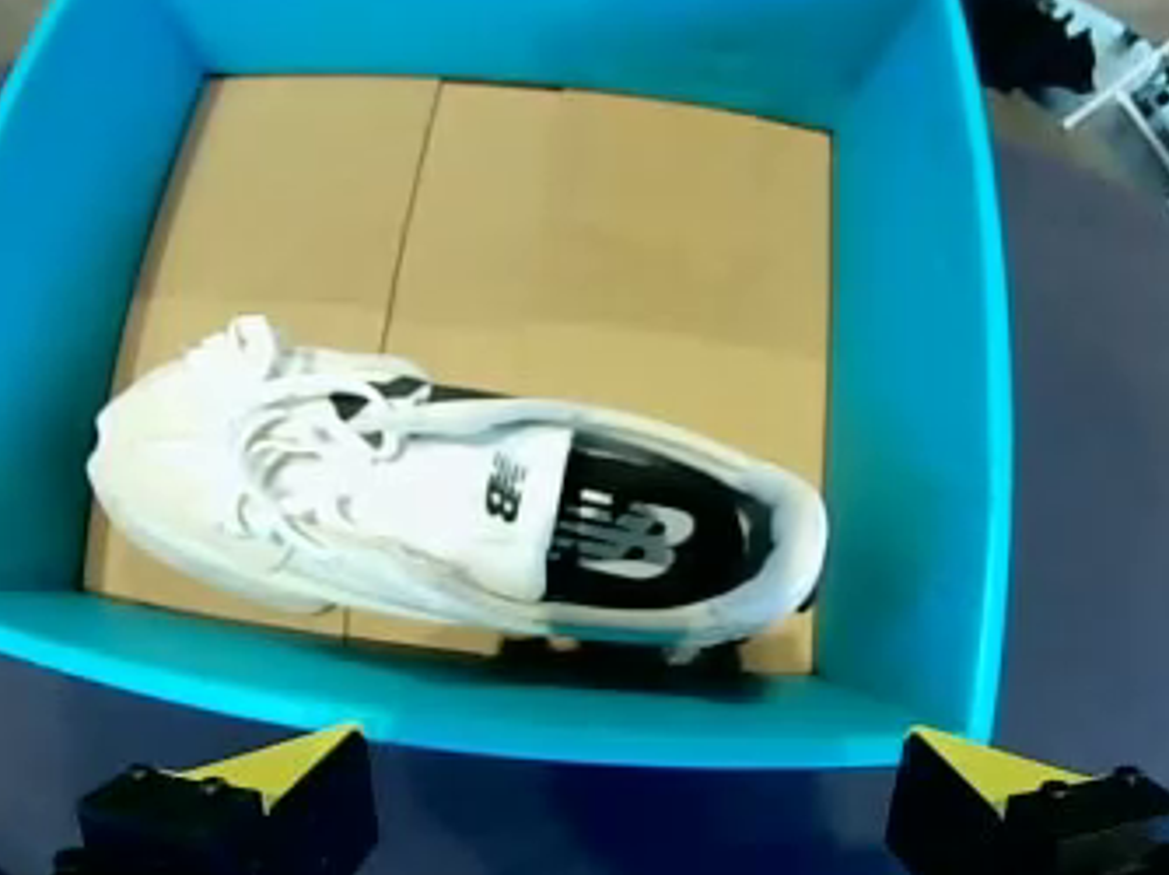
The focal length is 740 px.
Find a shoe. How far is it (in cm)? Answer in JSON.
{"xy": [302, 477], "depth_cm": 22.5}
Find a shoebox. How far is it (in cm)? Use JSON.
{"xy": [652, 12], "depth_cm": 28.7}
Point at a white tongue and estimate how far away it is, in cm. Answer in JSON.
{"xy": [460, 502], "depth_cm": 21.7}
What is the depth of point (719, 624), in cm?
22.2
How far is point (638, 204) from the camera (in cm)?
34.5
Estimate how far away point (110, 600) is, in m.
0.282
